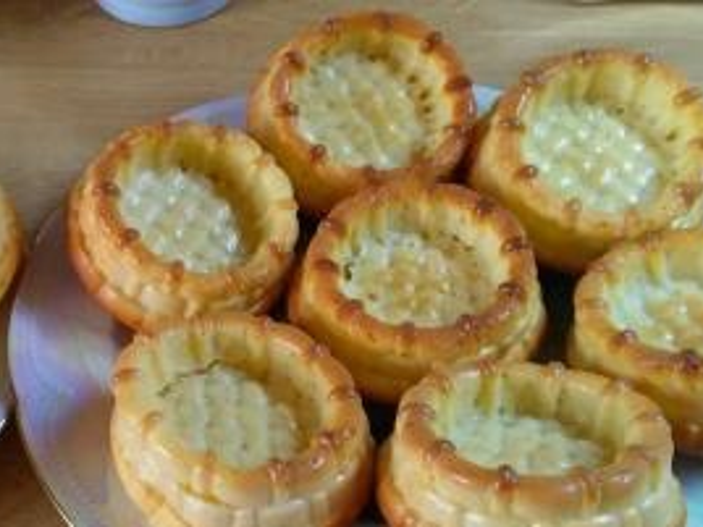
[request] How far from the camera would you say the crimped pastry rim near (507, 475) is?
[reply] Roughly 67.3 centimeters from the viewpoint.
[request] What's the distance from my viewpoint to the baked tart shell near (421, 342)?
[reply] Looks like 72.2 centimeters.
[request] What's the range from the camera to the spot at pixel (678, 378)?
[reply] Close to 70.9 centimeters.
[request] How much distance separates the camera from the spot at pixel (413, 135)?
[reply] 80.2 centimeters from the camera.
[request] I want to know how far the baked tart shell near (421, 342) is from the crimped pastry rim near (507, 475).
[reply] Around 6.5 centimeters, point to point.
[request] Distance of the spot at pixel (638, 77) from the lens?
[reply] I'd say 79.4 centimeters.
